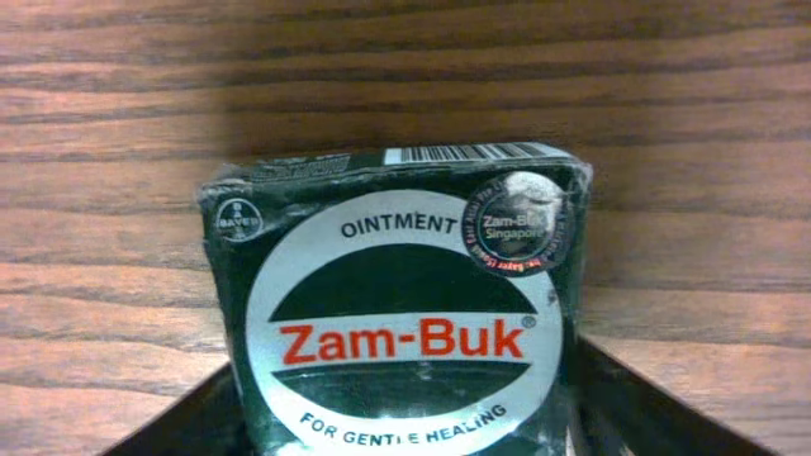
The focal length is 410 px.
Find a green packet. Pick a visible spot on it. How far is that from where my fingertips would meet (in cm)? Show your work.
Where the fingertips would meet: at (400, 377), depth ≈ 9.5 cm
Green packet: at (395, 255), depth ≈ 6.6 cm
Forward = object depth - fingertip depth = 6.6 - 9.5 = -2.9 cm
Right of the fingertips ≈ -0.1 cm
Down from the fingertips ≈ -3.0 cm
Distance = √(forward² + right² + down²) = √((-2.9)² + (-0.1)² + (-3.0)²) = 4.2 cm
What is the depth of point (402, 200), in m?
0.06
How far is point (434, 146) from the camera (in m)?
0.09
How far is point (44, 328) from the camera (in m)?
0.10
